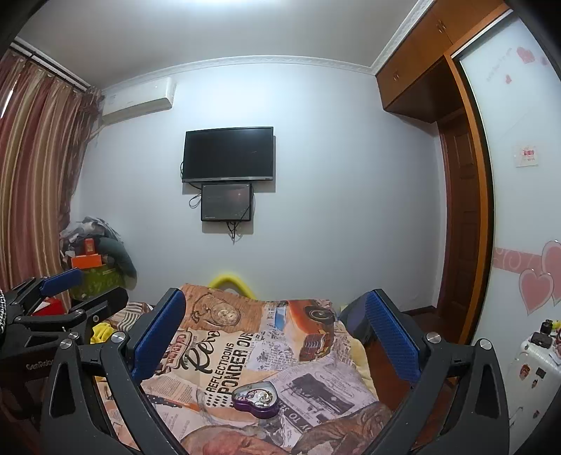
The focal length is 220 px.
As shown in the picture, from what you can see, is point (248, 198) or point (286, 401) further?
point (248, 198)

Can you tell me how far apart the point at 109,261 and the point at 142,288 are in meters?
0.416

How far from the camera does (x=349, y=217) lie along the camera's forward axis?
1.691 metres

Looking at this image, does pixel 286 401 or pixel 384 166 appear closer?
pixel 286 401

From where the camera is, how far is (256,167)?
62.64 inches

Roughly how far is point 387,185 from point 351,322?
46.90 inches

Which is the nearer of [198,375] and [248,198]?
[198,375]

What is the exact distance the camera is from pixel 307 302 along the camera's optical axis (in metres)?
1.022

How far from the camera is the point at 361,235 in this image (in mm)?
1702

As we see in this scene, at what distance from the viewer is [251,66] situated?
160.3 centimetres

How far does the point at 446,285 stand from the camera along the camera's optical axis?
1.588 meters

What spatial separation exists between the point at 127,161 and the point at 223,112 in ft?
3.333

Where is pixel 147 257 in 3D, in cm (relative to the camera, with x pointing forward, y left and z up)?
(167.1, 110.5, -23.1)

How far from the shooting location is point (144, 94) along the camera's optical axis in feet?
4.788

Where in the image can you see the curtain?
(32, 182)

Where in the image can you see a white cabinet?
(533, 368)

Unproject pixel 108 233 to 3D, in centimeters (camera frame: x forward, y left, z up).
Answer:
(149.5, 144.1, -2.1)

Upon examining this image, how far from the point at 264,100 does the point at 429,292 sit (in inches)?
96.89

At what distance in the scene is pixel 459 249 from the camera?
1.436 meters
